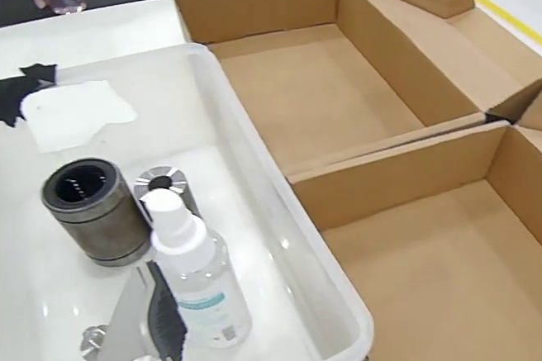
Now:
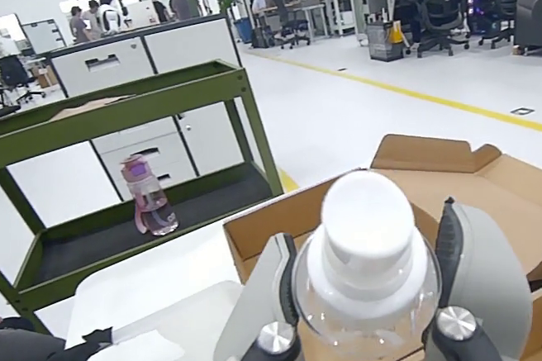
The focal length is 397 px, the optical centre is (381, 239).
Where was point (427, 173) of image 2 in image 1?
[401, 2]
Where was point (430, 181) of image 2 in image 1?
[403, 11]
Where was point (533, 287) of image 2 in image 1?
[492, 119]
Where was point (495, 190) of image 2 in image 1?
[462, 41]
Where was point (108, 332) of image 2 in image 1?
[51, 69]
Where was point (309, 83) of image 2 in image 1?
out of view
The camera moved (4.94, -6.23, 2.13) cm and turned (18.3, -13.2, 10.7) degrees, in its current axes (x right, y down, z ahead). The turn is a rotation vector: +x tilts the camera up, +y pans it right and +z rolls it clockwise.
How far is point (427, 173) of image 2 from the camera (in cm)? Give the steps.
In image 1: (401, 2)
Lens distortion: too large to triangulate
Estimated depth ≈ 59.5 cm
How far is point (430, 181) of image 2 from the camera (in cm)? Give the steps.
In image 1: (403, 11)
Lens distortion: too large to triangulate
Estimated depth ≈ 55.5 cm
